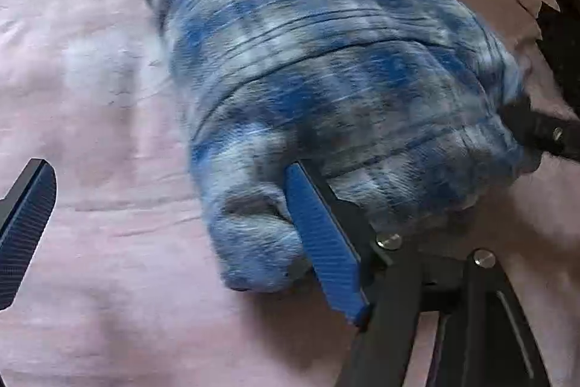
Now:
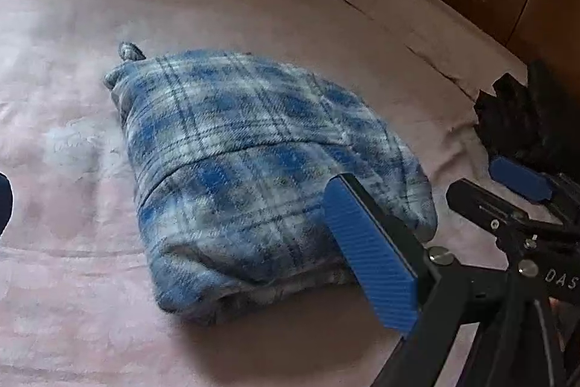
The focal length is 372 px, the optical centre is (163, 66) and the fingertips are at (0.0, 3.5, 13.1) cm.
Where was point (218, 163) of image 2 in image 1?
[298, 75]
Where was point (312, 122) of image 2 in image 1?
[407, 13]
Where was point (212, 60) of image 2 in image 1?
out of view
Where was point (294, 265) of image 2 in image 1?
[396, 222]
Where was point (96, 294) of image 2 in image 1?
[139, 262]
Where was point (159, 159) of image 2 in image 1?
[213, 72]
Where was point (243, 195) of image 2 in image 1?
[333, 128]
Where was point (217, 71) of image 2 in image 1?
out of view
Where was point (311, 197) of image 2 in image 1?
[419, 125]
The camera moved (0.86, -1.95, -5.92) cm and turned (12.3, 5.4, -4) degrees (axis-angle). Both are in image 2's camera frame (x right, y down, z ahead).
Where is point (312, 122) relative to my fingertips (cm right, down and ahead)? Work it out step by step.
Match in image 1: (407, 13)
Lens distortion: too large to triangulate
Estimated depth ~ 22.1 cm
Right of the camera ~ 9.5 cm
Down from the camera ~ 3.5 cm
From the fingertips = (right, down, depth) - fingertips = (9.5, 3.5, 22.1) - (0.0, 3.5, 13.1) = (9.5, 0.0, 9.0) cm
Between the fingers? no
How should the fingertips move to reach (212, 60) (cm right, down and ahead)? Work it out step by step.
Match in image 1: out of view, so can't triangulate
Estimated depth ~ 27.7 cm
Right of the camera = (x - centre x) * depth / focal length = (212 - 163) * 27.7 / 372 = 3.6 cm
Down from the camera = (y - centre y) * depth / focal length = (60 - 66) * 27.7 / 372 = -0.4 cm
From the fingertips = (right, down, depth) - fingertips = (3.6, -0.4, 27.7) - (0.0, 3.5, 13.1) = (3.6, -3.9, 14.6) cm
Between the fingers? no
